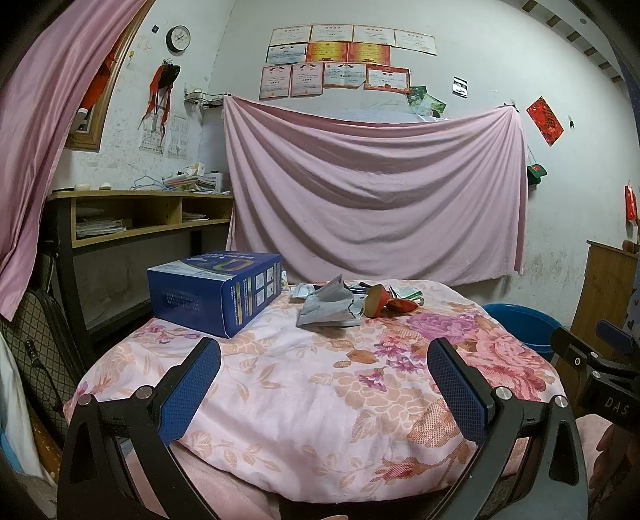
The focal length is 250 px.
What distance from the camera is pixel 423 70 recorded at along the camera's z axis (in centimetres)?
101.4

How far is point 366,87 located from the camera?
110.3cm

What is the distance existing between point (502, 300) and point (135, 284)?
2102 millimetres

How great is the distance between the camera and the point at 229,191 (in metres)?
1.243

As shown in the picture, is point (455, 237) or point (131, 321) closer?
point (131, 321)

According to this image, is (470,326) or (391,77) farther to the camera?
(391,77)

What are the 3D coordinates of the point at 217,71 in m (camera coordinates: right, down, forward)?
(-0.709, -1.361, 1.154)

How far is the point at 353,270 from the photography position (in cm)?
126.2

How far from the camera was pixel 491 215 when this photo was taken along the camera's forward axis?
1.106 metres

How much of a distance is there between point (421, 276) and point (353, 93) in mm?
1094

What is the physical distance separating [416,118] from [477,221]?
2.177ft

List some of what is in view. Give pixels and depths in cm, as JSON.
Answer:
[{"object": "crumpled grey wrapper", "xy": [328, 308], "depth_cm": 30.2}, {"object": "blue cardboard box", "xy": [216, 292], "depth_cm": 25.6}, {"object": "red wrapper", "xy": [380, 302], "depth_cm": 32.9}, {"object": "floral quilt", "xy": [304, 384], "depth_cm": 19.2}, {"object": "wooden desk", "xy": [140, 212], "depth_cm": 84.4}, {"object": "pink sheet", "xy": [376, 192], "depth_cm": 119.3}]

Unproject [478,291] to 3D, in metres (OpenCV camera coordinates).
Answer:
(0.954, 0.130, 1.272)

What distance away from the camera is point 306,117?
1.133m

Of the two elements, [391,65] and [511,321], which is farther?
[391,65]

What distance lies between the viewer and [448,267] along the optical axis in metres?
1.199

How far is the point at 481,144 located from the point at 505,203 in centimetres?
35.9

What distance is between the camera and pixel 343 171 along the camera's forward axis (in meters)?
1.197
